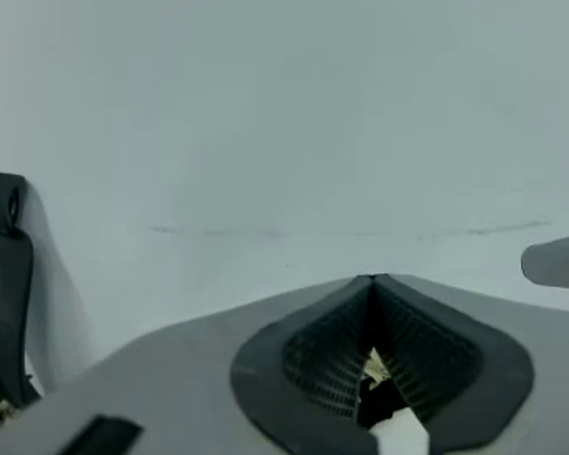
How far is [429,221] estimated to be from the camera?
0.493 meters

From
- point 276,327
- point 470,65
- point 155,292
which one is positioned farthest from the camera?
point 155,292

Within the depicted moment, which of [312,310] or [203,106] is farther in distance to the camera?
[203,106]

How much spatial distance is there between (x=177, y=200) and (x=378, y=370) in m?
0.550

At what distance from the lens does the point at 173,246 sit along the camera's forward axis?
0.599m

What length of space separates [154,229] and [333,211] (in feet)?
1.366

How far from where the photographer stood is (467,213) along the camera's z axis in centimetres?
47.4

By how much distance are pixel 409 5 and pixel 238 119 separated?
1.706 feet

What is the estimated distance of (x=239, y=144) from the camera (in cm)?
53.6

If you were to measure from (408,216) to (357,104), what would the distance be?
276 millimetres

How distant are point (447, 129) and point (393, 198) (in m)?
0.212

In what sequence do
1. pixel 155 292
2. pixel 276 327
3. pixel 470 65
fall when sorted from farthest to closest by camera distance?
pixel 155 292, pixel 470 65, pixel 276 327

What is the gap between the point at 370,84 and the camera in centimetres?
46.3

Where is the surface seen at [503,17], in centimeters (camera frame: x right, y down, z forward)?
(58.5, -56.8, 34.3)

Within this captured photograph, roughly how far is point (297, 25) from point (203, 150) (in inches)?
14.34

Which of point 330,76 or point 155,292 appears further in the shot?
point 155,292

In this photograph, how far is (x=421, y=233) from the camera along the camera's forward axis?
0.501 meters

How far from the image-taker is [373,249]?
0.524 meters

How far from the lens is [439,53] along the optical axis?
414 mm

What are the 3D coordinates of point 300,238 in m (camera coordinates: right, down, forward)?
(0.034, 0.023, 0.546)

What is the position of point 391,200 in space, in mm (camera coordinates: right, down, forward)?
(226, -52, 500)

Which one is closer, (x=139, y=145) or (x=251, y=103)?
(x=251, y=103)

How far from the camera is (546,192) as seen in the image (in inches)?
16.57
